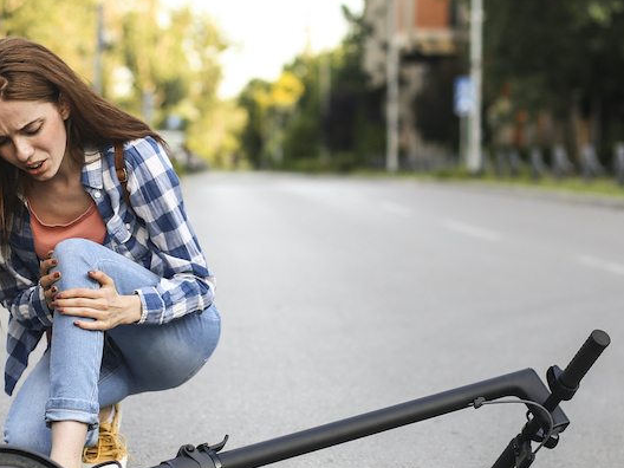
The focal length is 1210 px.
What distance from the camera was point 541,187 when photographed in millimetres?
27199

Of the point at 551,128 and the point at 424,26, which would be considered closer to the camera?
the point at 551,128

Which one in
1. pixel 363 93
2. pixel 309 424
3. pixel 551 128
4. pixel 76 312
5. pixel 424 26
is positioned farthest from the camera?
pixel 363 93

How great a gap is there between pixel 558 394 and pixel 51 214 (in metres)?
1.48

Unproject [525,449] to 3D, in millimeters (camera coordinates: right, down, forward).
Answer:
(615, 621, 3462)

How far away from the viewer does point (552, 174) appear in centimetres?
3796

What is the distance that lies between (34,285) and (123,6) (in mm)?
71941

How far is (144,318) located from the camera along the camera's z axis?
10.4ft

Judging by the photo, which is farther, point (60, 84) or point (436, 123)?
point (436, 123)

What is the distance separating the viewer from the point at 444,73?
5662 centimetres

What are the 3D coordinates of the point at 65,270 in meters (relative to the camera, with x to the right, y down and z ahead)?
(-0.62, 0.09, 3.06)

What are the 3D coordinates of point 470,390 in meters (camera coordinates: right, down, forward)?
(0.43, 0.42, 3.23)

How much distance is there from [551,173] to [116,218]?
36412 mm

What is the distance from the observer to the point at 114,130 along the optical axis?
10.7 feet

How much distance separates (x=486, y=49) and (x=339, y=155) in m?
29.7

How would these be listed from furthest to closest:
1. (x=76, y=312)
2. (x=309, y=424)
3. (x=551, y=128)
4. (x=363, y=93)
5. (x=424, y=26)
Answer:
(x=363, y=93)
(x=424, y=26)
(x=551, y=128)
(x=309, y=424)
(x=76, y=312)

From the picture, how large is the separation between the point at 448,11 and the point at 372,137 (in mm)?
7773

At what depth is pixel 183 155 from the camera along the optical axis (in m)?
51.7

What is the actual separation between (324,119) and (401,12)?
37.5 ft

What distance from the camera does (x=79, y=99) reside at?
10.4 feet

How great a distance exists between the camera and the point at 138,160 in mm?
3263

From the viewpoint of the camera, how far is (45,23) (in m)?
38.8

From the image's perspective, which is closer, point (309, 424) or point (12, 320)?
point (12, 320)
